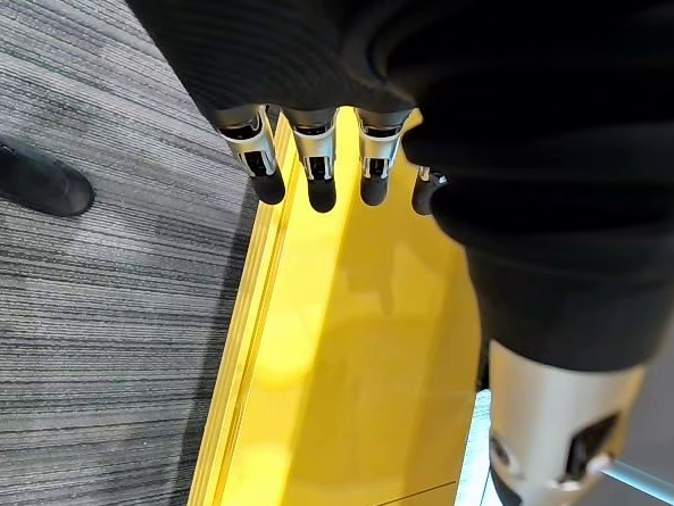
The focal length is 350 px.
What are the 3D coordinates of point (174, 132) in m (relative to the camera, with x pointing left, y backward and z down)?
(0.236, -0.536, -0.174)

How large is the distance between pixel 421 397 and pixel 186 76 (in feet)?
1.773

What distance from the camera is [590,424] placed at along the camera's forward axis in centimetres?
6.1

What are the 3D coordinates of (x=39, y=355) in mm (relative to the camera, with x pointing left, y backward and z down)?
(366, -436, 126)

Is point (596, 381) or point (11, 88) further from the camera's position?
point (11, 88)

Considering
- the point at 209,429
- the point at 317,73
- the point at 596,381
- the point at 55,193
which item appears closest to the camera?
the point at 596,381

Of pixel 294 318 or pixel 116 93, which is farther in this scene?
pixel 116 93

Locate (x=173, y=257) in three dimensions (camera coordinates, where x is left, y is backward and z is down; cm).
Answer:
(23.9, -52.5, 0.8)

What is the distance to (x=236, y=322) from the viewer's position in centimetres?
37.0

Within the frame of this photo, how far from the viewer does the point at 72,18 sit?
476mm

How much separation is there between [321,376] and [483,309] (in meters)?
0.375

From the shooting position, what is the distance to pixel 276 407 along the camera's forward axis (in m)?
0.376

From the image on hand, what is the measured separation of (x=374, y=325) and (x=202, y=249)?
28.7 centimetres

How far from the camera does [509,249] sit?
5.5 centimetres

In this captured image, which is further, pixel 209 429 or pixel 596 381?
pixel 209 429

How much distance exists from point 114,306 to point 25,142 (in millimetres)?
221

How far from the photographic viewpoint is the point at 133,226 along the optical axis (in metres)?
0.500

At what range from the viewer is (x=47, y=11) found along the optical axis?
0.462 metres

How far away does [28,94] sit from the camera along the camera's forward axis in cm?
44.9

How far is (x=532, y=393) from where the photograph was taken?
0.206 ft

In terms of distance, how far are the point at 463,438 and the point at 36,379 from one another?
0.635 m

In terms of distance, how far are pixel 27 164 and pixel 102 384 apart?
28.3cm

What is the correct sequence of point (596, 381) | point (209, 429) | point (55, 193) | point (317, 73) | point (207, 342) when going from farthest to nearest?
point (207, 342) > point (55, 193) > point (209, 429) > point (317, 73) > point (596, 381)
